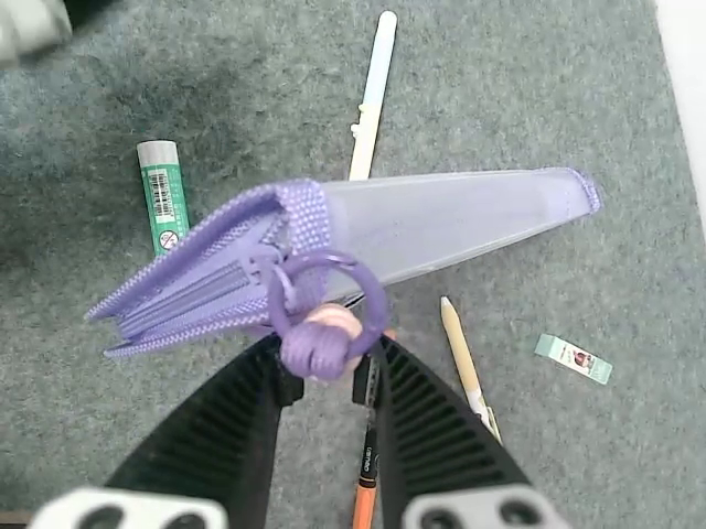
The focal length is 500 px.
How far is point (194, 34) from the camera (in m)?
0.28
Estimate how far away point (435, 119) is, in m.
0.33
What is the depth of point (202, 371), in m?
0.28
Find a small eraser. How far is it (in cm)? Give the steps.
Pixel: (571, 358)
Opposite edges: (537, 340), (610, 375)
Size in pixels = √((610 - 537)² + (375 - 340)²) = 81 px
Actual size ≈ 6.0 cm
Depth = focal length · actual size / size in pixels = 500 · 6.0 / 81 = 37.0 cm
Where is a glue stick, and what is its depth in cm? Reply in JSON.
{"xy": [162, 192], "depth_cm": 25.7}
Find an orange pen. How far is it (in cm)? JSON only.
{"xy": [365, 485], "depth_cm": 31.0}
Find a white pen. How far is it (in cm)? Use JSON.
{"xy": [374, 88], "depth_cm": 30.3}
